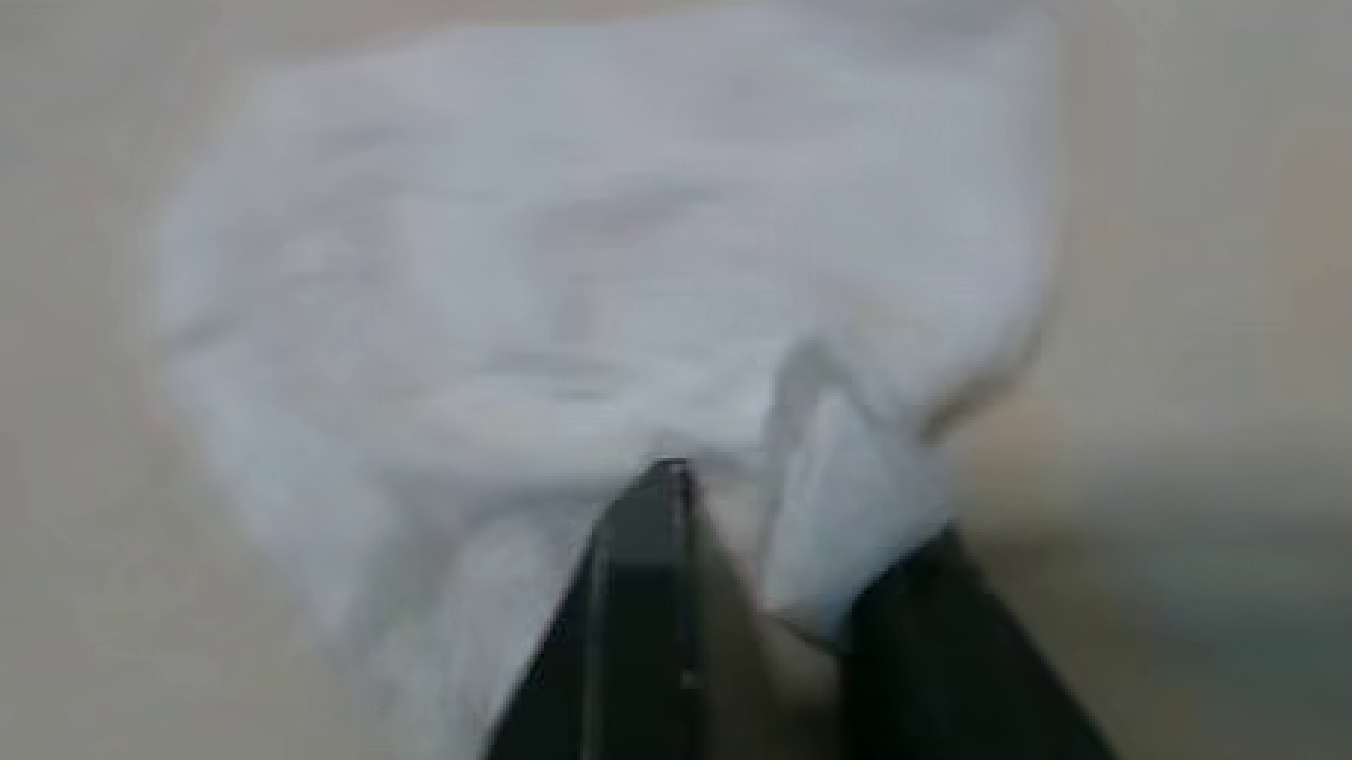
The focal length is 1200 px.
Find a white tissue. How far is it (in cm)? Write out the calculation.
Pixel: (480, 270)
Opposite edges: (205, 457), (1045, 267)
Span in the image = √((1045 − 205)² + (457 − 267)²) = 861 px
Real span ≈ 8.2 cm
Depth = focal length × real span / span in the image = 1200 × 8.2 / 861 = 11.4 cm
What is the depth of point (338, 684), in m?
0.11
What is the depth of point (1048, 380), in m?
0.10
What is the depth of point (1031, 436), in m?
0.10
